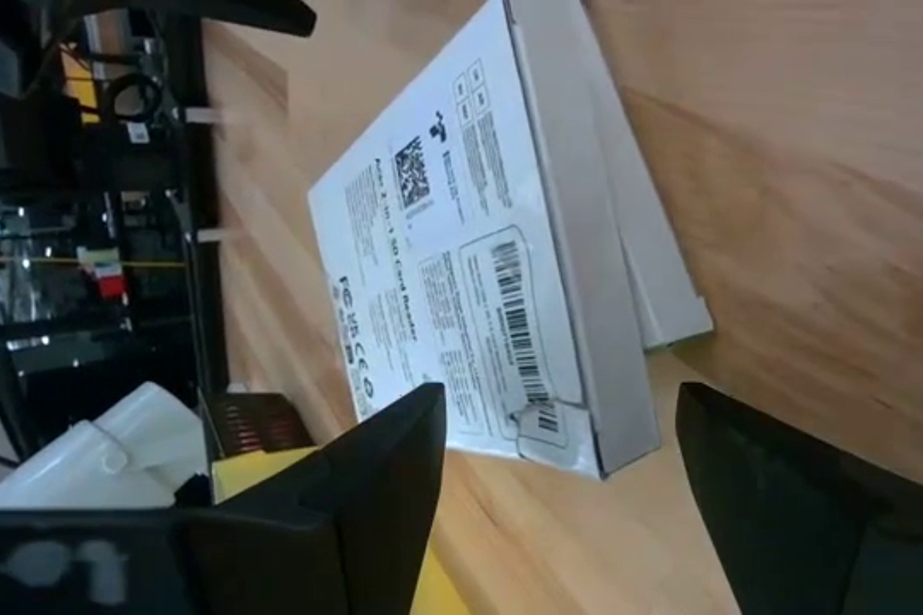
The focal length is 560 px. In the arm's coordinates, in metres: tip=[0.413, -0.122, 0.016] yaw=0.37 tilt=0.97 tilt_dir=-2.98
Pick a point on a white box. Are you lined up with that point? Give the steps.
White box: pixel (505, 270)
Spot straight below the gripper: (566, 408)
Error right in the picture ≈ -0.005 m
Error up in the picture ≈ 0.028 m
Picture right, in the arm's axes = (cos(yaw), sin(yaw)) = (cos(0.37), sin(0.37)) = (0.932, 0.362)
Picture up, in the arm's axes = (-sin(yaw), cos(yaw)) = (-0.362, 0.932)
Move = error right * picture right + error up * picture up = -0.005 * (0.932, 0.362) + 0.028 * (-0.362, 0.932) = (-0.015, 0.024) m
New position = tip + move = (0.413, -0.122) + (-0.015, 0.024) = (0.398, -0.098) m
Length of the move = sqrt((-0.015)^2 + 0.024^2) = 0.028 m
Lined up (within 0.02 m)? 0.028 >= 0.02, so no
